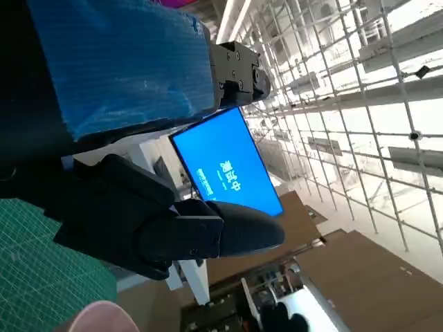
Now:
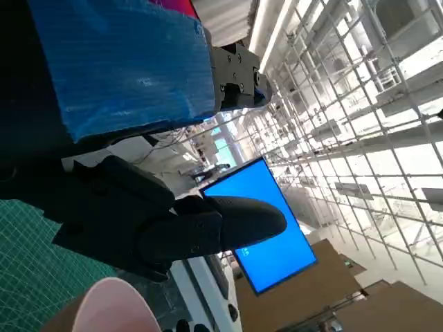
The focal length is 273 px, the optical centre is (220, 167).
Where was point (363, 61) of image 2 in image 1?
[351, 10]
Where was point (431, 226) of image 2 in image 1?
[390, 182]
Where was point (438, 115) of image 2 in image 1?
[416, 74]
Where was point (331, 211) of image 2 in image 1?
[302, 164]
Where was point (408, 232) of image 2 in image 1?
[369, 187]
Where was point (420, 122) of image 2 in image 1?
[398, 80]
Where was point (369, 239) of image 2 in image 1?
[334, 192]
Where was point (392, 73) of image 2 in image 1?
[378, 26]
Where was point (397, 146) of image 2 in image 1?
[372, 104]
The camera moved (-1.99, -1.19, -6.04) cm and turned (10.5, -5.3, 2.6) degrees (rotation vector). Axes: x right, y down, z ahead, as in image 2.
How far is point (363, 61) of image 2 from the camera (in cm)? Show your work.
Same point in image 1: (351, 10)
Lens distortion: small
With the camera's turn undone = (351, 10) rotated by (-10.5, 5.3, -2.6) degrees = (365, 59)
Disparity in x = 365 - 363 = 2 px, too small to triangulate
Depth ≈ 297.9 cm
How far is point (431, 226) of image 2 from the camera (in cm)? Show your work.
Same point in image 1: (390, 182)
Lens distortion: small
With the camera's turn undone = (390, 182) rotated by (-10.5, 5.3, -2.6) degrees = (434, 227)
Disparity in x = 434 - 431 = 3 px, too small to triangulate
Depth ≈ 312.1 cm
